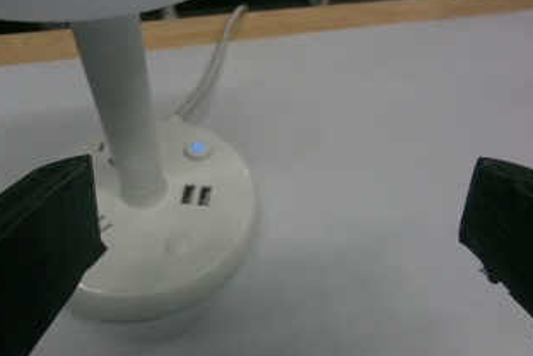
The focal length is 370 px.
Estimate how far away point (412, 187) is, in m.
0.24
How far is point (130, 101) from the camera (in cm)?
14.5
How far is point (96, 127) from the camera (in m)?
0.27
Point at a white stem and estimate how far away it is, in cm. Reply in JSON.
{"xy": [110, 40], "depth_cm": 12.4}
